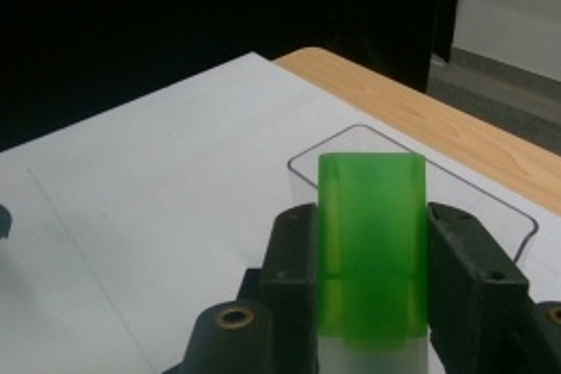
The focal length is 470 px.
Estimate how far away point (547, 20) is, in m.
1.603
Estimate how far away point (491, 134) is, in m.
0.487
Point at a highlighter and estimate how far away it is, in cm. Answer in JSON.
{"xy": [372, 329], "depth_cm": 8.4}
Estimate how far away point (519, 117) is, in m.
1.674
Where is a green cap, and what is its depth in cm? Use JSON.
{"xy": [370, 181], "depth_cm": 8.7}
